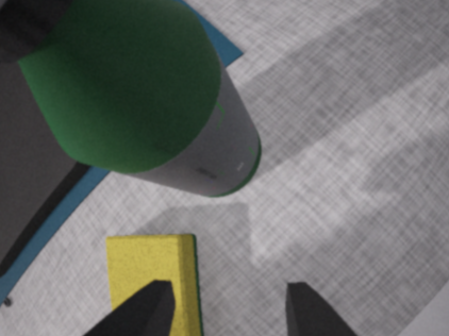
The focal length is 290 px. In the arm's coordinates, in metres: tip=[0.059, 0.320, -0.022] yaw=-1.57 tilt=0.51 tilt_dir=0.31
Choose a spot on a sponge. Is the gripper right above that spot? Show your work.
Sponge: pixel (162, 263)
Going straight down, the gripper lands at: (255, 269)
Error right in the picture ≈ -0.052 m
Error up in the picture ≈ 0.005 m
Picture right, in the arm's axes = (cos(yaw), sin(yaw)) = (cos(-1.57), sin(-1.57)) = (0.001, -1.000)
Picture up, in the arm's axes = (-sin(yaw), cos(yaw)) = (1.000, 0.001)
Move = error right · picture right + error up · picture up = -0.052 · (0.001, -1.000) + 0.005 · (1.000, 0.001) = (0.005, 0.052) m
Goal = tip + move = (0.059, 0.320) + (0.005, 0.052) = (0.064, 0.372) m
Distance to move = √(0.005² + 0.052²) = 0.052 m
Lined up (within 0.02 m)? 0.052 ≥ 0.02, so no
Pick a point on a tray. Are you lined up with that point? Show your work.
Tray: pixel (5, 168)
Going straight down, the gripper lands at: (255, 269)
Error right in the picture ≈ -0.270 m
Error up in the picture ≈ 0.080 m
Picture right, in the arm's axes = (cos(yaw), sin(yaw)) = (cos(-1.57), sin(-1.57)) = (0.001, -1.000)
Picture up, in the arm's axes = (-sin(yaw), cos(yaw)) = (1.000, 0.001)
Move = error right · picture right + error up · picture up = -0.270 · (0.001, -1.000) + 0.080 · (1.000, 0.001) = (0.080, 0.270) m
Goal = tip + move = (0.059, 0.320) + (0.080, 0.270) = (0.139, 0.590) m
Distance to move = √(0.080² + 0.270²) = 0.282 m
Lined up (within 0.02 m)? 0.282 ≥ 0.02, so no
